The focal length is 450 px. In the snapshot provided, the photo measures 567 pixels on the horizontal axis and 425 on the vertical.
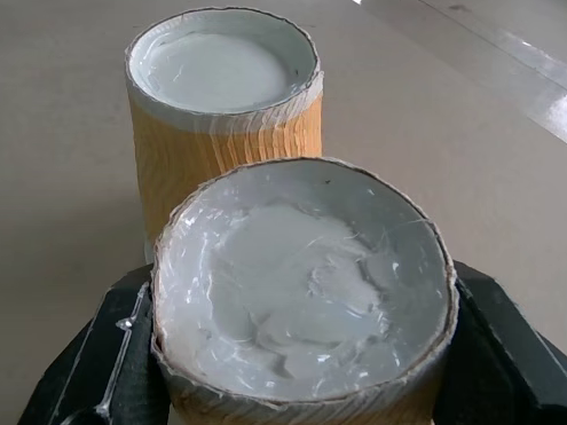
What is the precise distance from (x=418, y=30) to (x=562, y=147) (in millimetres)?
117

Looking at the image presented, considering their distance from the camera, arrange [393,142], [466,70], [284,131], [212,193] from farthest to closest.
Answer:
1. [466,70]
2. [393,142]
3. [284,131]
4. [212,193]

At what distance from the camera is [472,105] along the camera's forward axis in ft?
0.813

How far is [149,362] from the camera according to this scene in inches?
2.88

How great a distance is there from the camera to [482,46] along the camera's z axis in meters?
0.284

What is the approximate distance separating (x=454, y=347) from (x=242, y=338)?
1.40 inches

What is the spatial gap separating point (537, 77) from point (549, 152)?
63mm

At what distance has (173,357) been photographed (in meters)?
0.069

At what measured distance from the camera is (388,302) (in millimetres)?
77

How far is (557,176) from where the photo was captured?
21.7 cm

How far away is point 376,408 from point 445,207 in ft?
0.488

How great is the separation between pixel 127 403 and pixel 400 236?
54 mm

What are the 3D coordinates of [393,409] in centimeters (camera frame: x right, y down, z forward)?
(1.7, 3.0, 6.9)

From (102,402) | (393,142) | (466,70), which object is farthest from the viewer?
(466,70)

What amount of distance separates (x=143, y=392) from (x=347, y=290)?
0.123 feet

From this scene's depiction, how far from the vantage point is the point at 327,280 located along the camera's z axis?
8.0 cm

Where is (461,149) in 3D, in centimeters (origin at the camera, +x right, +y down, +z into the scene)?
(8.6, -3.0, 22.6)

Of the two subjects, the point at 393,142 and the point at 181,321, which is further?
the point at 393,142

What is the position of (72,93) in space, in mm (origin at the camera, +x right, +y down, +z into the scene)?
(-119, -68, 247)

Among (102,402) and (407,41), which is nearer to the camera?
(102,402)

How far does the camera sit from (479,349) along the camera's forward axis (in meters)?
0.070

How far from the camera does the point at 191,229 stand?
8.5cm
